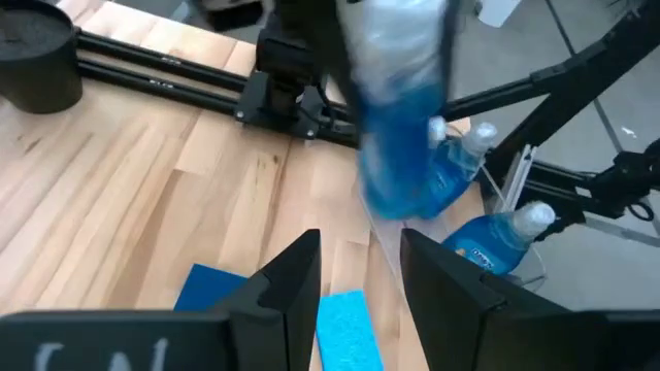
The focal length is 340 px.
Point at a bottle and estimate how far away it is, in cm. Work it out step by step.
Pixel: (493, 240)
Opposite edges: (489, 215), (521, 258)
Apparent span = sqrt((521 - 489)^2 + (258 - 215)^2) = 54 px
True span: about 5.7 cm
Distance from the camera = focal length * true span / apparent span = 340 * 5.7 / 54 = 35.9 cm
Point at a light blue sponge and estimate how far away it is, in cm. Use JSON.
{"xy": [344, 330], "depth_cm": 37.3}
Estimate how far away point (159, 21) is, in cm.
58.6
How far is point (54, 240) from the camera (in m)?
0.36
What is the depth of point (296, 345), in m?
0.07
